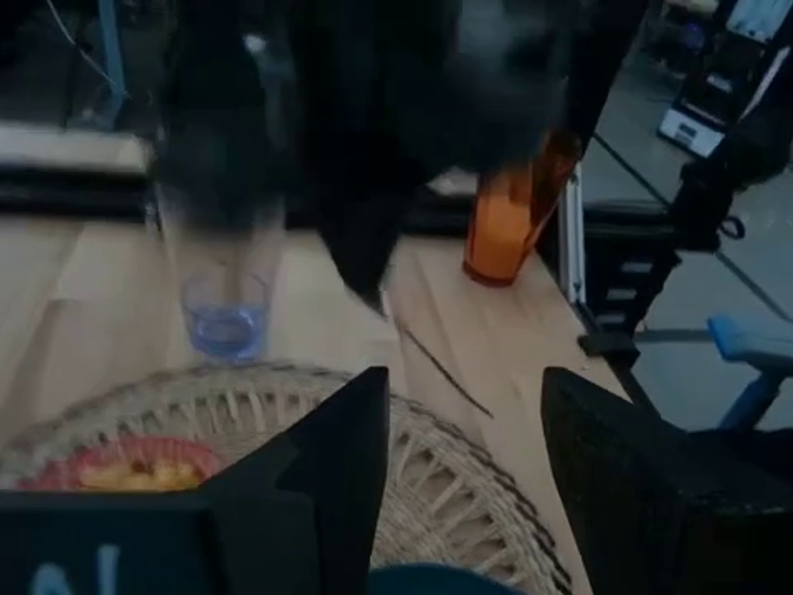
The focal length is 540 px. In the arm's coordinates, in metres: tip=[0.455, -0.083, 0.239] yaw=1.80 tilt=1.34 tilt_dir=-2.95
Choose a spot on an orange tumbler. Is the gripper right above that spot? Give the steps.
Orange tumbler: at (516, 199)
Spot straight below the gripper: below the picture
Error right in the picture: about 0.092 m
Error up in the picture: about 0.395 m
Picture right, in the arm's axes = (cos(yaw), sin(yaw)) = (cos(1.80), sin(1.80)) = (-0.227, 0.974)
Picture up, in the arm's axes = (-sin(yaw), cos(yaw)) = (-0.974, -0.227)
Move = error right * picture right + error up * picture up = 0.092 * (-0.227, 0.974) + 0.395 * (-0.974, -0.227) = (-0.406, 0.000) m
Goal = tip + move = (0.455, -0.083) + (-0.406, 0.000) = (0.049, -0.083) m
Distance to move = sqrt((-0.406)^2 + 0.000^2) = 0.406 m
Lined up (within 0.02 m)? 0.406 >= 0.02, so no
